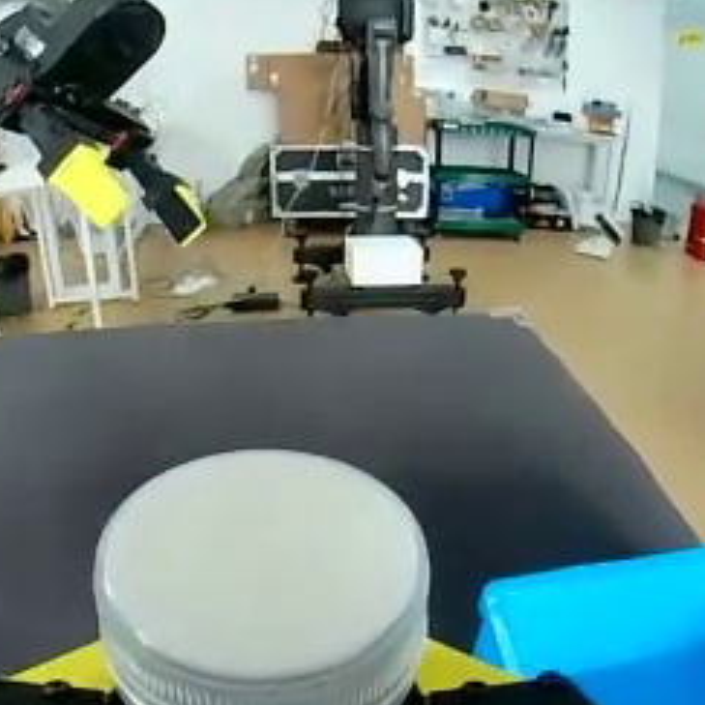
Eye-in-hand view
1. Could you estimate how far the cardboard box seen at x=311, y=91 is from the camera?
~345.8 cm
